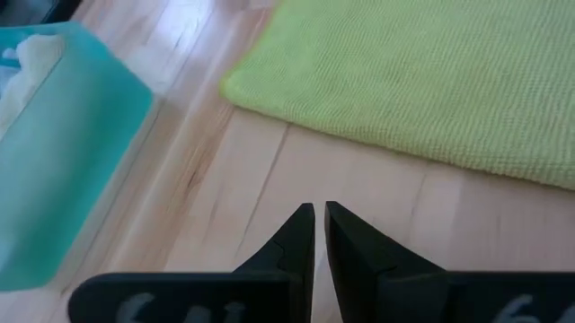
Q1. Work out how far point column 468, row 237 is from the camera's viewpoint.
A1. 10.5 centimeters.

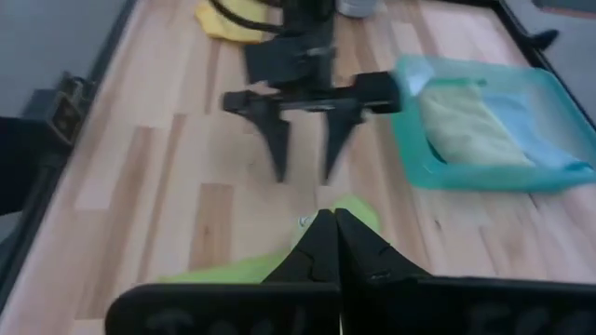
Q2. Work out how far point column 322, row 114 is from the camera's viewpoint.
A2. 42.4 centimeters.

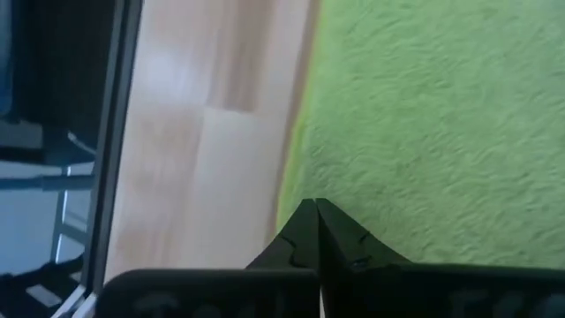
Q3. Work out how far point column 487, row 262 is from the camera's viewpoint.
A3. 9.1 centimeters.

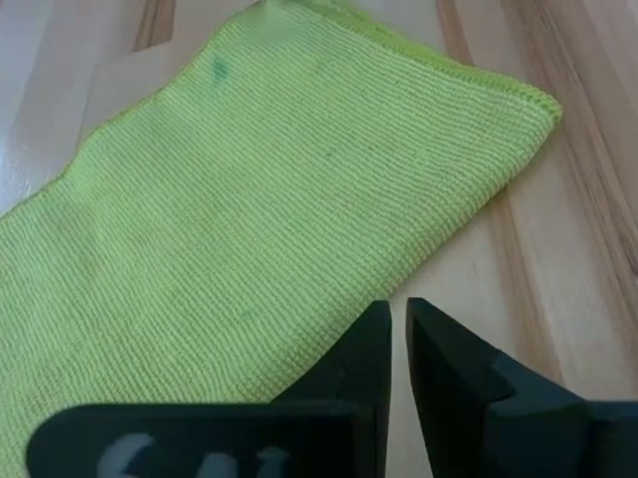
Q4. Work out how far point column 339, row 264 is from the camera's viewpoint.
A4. 13.8 centimeters.

